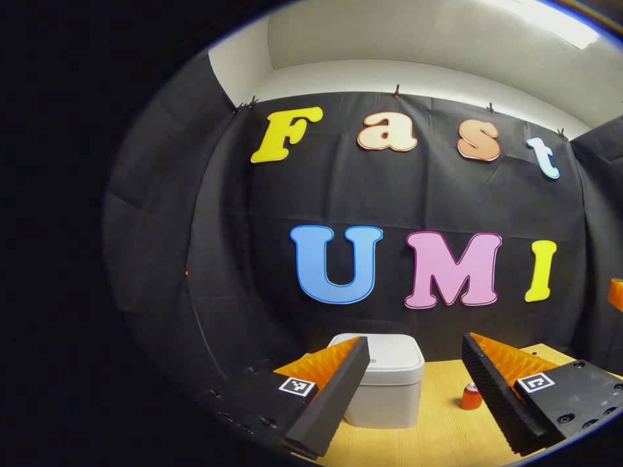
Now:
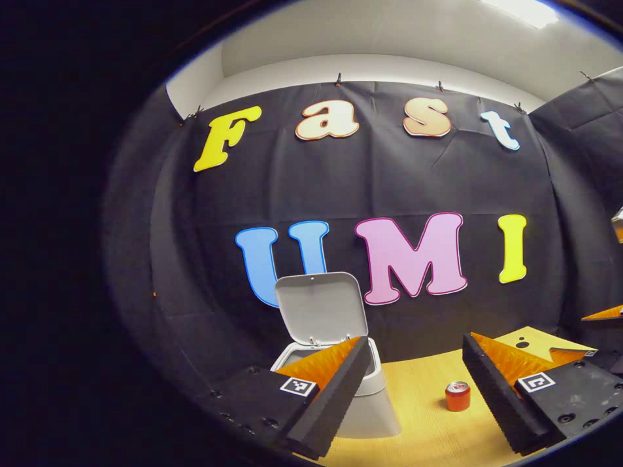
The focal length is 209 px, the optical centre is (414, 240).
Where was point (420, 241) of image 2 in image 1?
[462, 256]
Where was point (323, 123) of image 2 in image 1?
[384, 135]
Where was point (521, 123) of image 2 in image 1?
[563, 150]
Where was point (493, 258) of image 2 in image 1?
[523, 278]
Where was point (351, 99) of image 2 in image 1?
[409, 113]
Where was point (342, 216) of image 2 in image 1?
[396, 226]
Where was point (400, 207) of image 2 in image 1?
[449, 223]
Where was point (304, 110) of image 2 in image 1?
[365, 118]
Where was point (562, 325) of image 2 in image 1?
[573, 346]
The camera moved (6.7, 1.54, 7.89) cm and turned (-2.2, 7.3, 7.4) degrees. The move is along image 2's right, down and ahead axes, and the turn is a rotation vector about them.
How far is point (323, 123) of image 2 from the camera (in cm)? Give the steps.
Same point in image 1: (384, 135)
Lens distortion: too large to triangulate
Estimated depth ≈ 63.1 cm
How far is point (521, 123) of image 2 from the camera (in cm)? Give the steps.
Same point in image 1: (563, 150)
Lens distortion: too large to triangulate
Estimated depth ≈ 85.1 cm
